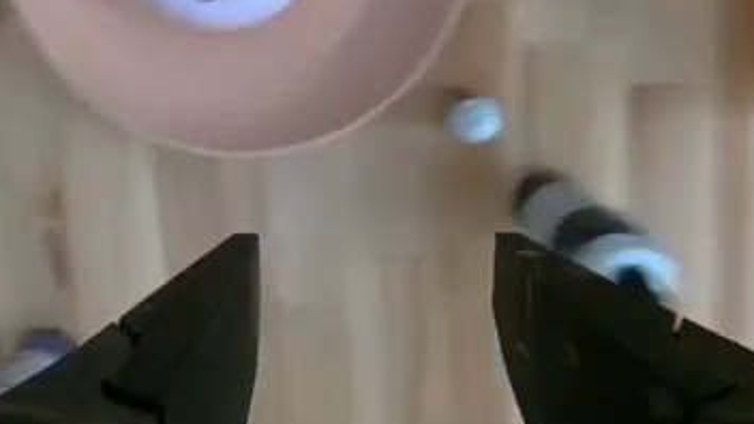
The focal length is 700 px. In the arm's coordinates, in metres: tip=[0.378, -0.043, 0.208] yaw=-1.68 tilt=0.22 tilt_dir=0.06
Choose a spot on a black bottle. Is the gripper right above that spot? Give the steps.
Black bottle: pixel (585, 230)
Spot straight below the gripper: (360, 124)
Error right in the picture ~ 0.083 m
Error up in the picture ~ -0.035 m
Picture right, in the arm's axes = (cos(yaw), sin(yaw)) = (cos(-1.68), sin(-1.68)) = (-0.109, -0.994)
Picture up, in the arm's axes = (-sin(yaw), cos(yaw)) = (0.994, -0.109)
Move = error right * picture right + error up * picture up = 0.083 * (-0.109, -0.994) + (-0.035) * (0.994, -0.109) = (-0.044, -0.079) m
Target = tip + move = (0.378, -0.043) + (-0.044, -0.079) = (0.334, -0.122) m
Length of the move = sqrt((-0.044)**2 + (-0.079)**2) = 0.090 m
Lined up (within 0.02 m)? 0.090 >= 0.02, so no
